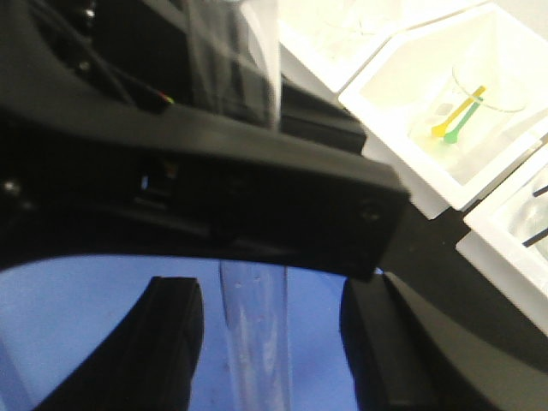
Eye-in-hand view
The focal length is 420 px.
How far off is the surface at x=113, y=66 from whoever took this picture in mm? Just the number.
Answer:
102
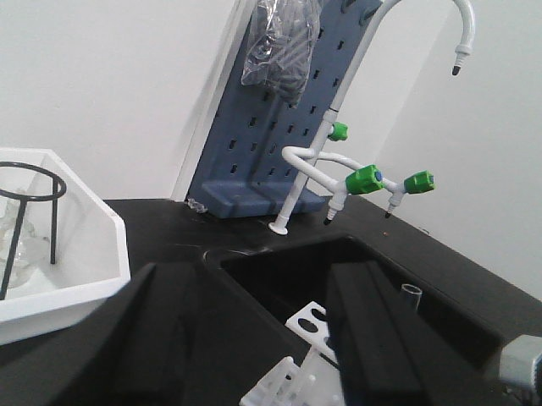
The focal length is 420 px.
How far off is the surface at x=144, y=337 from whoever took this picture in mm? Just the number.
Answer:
85
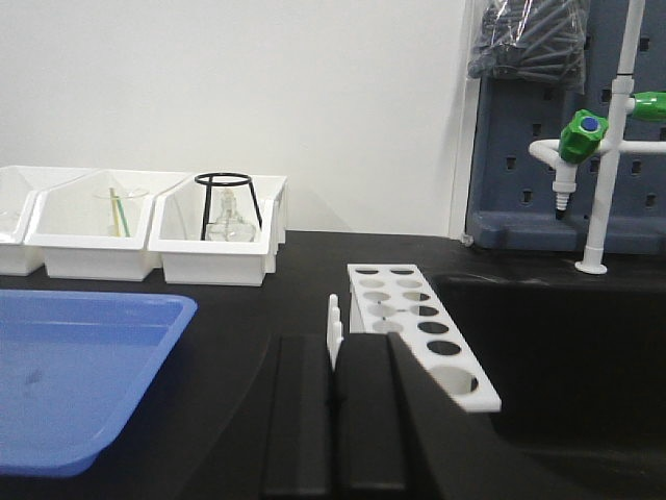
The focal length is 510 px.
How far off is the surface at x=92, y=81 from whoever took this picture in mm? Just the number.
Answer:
883
